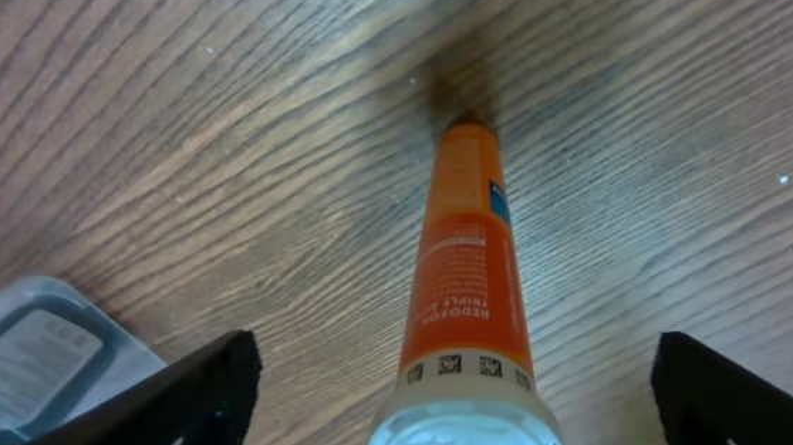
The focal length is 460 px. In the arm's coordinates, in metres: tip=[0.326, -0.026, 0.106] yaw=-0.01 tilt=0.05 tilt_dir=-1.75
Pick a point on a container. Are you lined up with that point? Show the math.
Container: at (464, 403)
Where the gripper would land: (453, 146)
Offset right in the picture ≈ 0.003 m
Offset up in the picture ≈ 0.013 m, ignoring height (the point only appears below the landing spot because of the viewpoint)
Picture right, in the arm's axes = (cos(yaw), sin(yaw)) = (cos(-0.01), sin(-0.01)) = (1.000, -0.010)
Picture up, in the arm's axes = (-sin(yaw), cos(yaw)) = (0.010, 1.000)
Move = offset right × picture right + offset up × picture up = 0.003 × (1.000, -0.010) + 0.013 × (0.010, 1.000) = (0.003, 0.013) m
Target = tip + move = (0.326, -0.026) + (0.003, 0.013) = (0.329, -0.013) m
Length of the move = √(0.003² + 0.013²) = 0.013 m
Lined up (within 0.02 m)? 0.013 < 0.02, so yes
